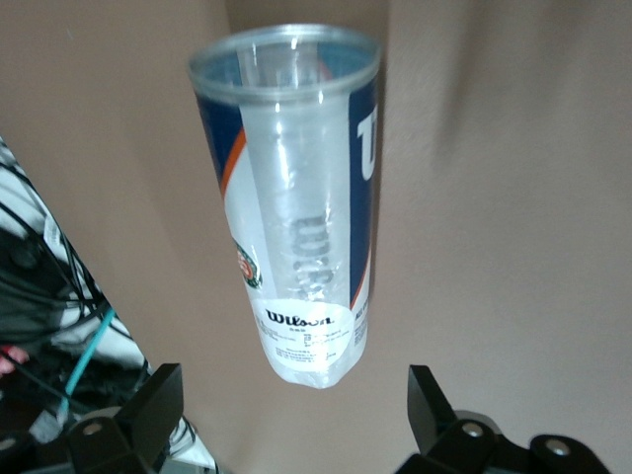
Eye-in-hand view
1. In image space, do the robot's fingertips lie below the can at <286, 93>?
yes
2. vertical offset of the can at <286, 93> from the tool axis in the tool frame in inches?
up 4.4 in
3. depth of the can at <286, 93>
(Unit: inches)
4.7 in
